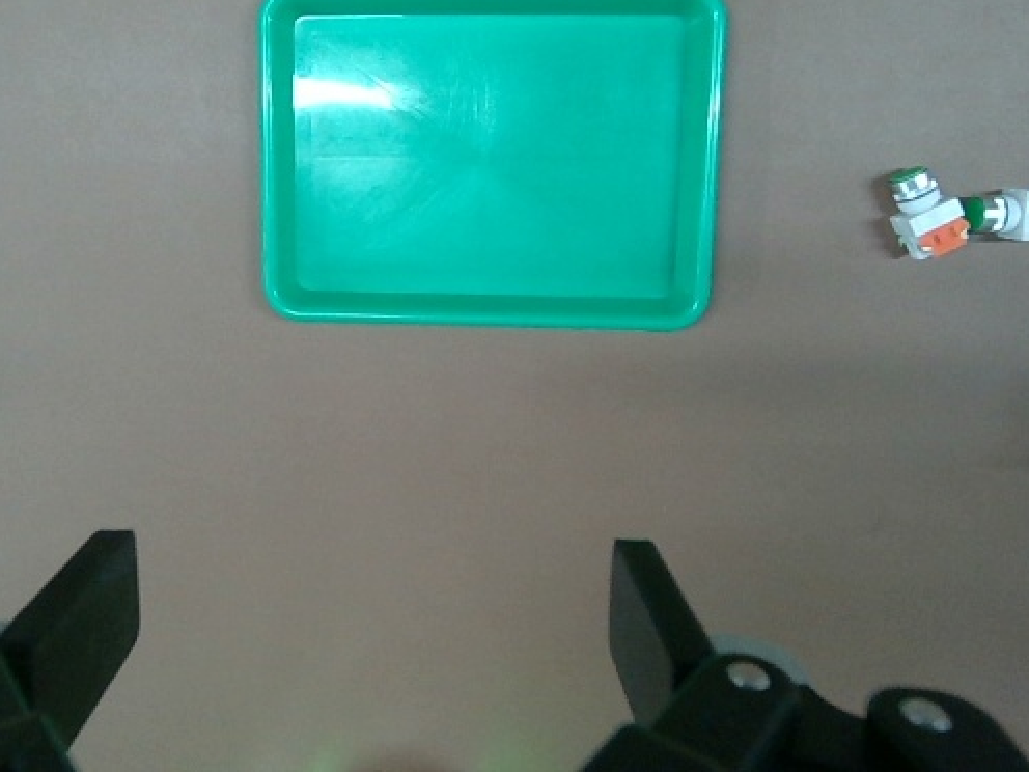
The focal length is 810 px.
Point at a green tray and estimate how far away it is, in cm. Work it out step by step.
Pixel: (492, 150)
Endpoints: (262, 155), (718, 155)
Span in pixels = 718 - 262 = 456 px
Physical span ≈ 33.9 cm
Depth = focal length × physical span / span in pixels = 810 × 33.9 / 456 = 60.2 cm
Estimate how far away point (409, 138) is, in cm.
61.8
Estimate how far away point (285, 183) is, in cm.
62.1
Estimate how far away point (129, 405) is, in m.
0.669
